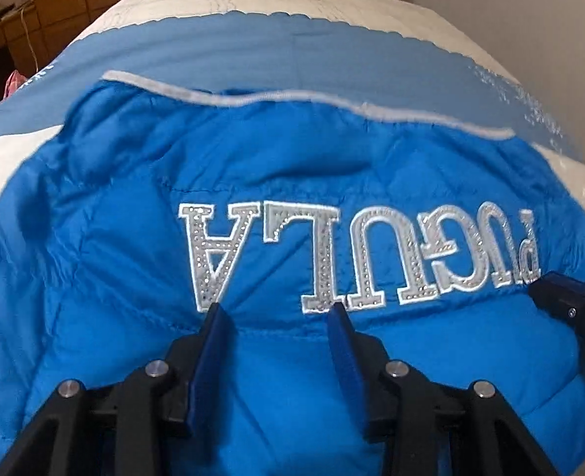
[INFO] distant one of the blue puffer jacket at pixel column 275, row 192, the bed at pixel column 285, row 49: the bed
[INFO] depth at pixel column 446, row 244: 16.1 centimeters
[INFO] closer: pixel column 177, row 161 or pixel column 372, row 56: pixel column 177, row 161
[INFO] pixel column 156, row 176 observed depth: 15.6 centimeters
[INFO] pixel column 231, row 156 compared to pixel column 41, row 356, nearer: pixel column 41, row 356
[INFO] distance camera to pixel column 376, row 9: 59.7 centimeters
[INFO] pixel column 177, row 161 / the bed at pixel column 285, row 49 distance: 27.1 centimeters
